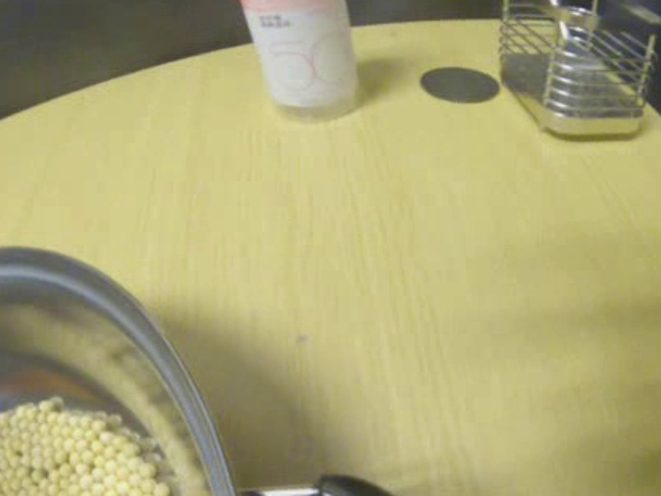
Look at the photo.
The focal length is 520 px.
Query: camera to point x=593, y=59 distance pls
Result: Close to 27.3 centimetres.
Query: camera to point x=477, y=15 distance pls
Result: Close to 45.3 centimetres.
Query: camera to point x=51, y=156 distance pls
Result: Close to 37.3 centimetres.
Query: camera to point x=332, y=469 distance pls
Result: Close to 18.0 centimetres.
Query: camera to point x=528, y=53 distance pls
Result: Close to 33.3 centimetres.
